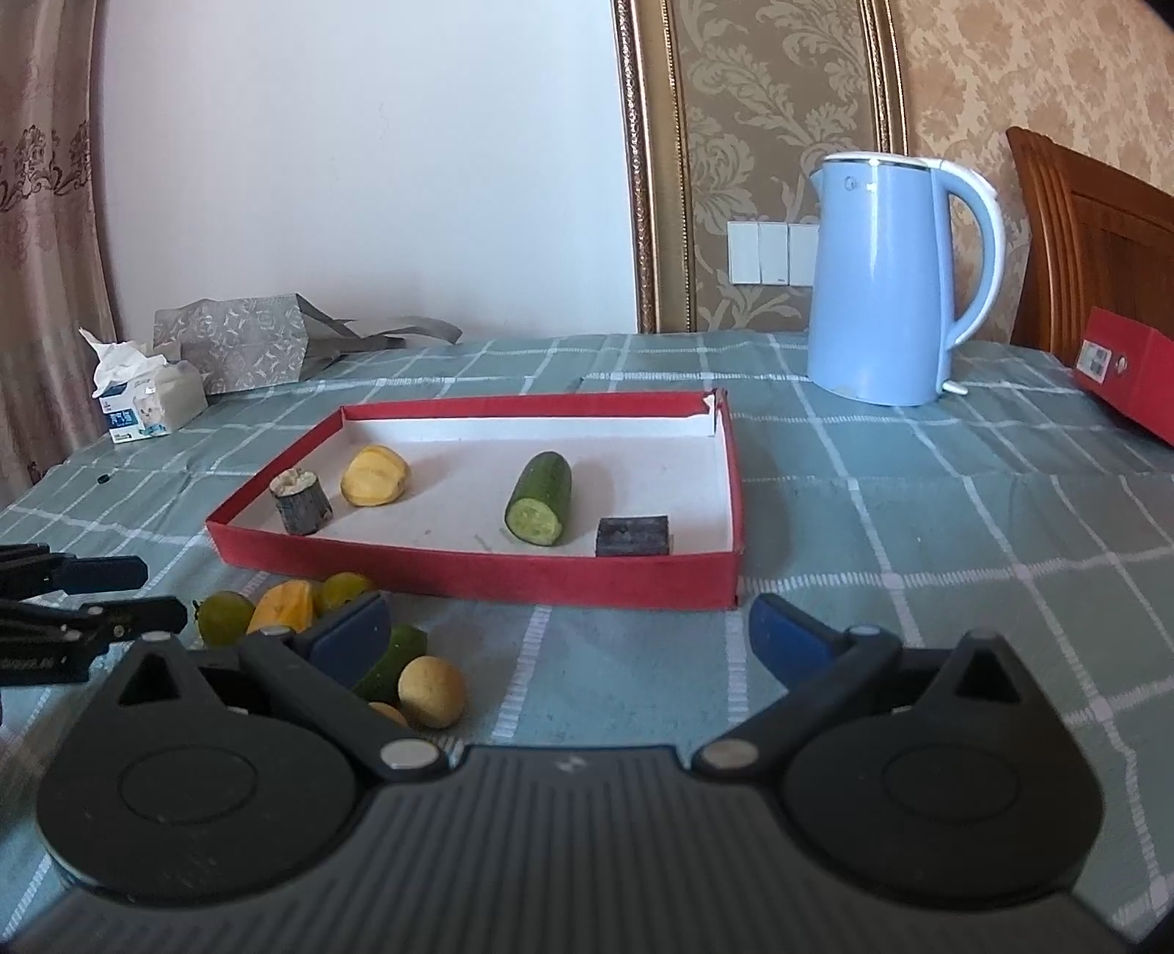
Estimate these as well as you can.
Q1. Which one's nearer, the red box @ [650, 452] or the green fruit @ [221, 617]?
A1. the green fruit

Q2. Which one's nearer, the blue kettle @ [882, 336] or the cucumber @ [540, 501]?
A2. the cucumber

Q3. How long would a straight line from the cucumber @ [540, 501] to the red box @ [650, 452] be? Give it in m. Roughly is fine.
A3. 0.12 meters

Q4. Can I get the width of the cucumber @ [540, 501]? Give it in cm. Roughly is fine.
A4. 3 centimeters

